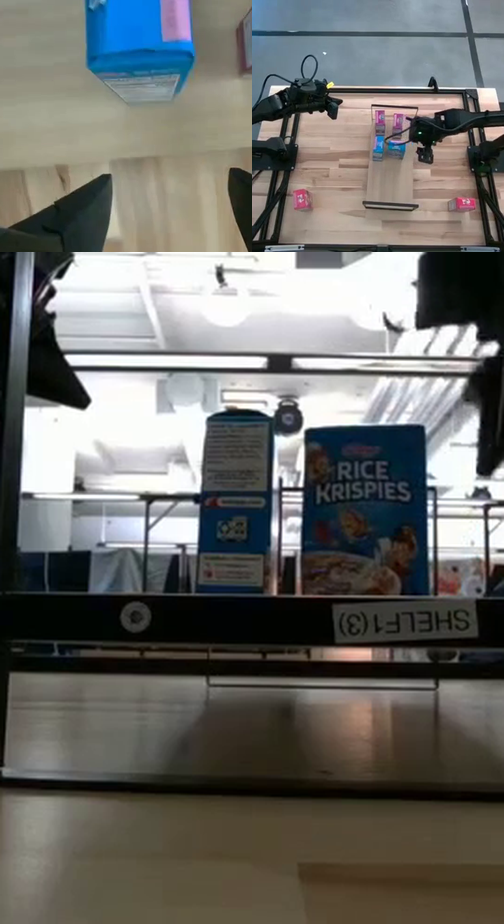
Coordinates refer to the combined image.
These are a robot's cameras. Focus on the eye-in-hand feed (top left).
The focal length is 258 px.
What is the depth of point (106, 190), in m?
0.09
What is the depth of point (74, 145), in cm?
22.3
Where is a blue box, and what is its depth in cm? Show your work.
Pixel: (138, 40)
Edges: (86, 48), (194, 48)
Size in pixels = 194 - 86 = 108 px
Actual size ~ 4.2 cm
Distance = focal length * actual size / size in pixels = 258 * 4.2 / 108 = 10.0 cm
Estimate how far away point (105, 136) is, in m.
0.22
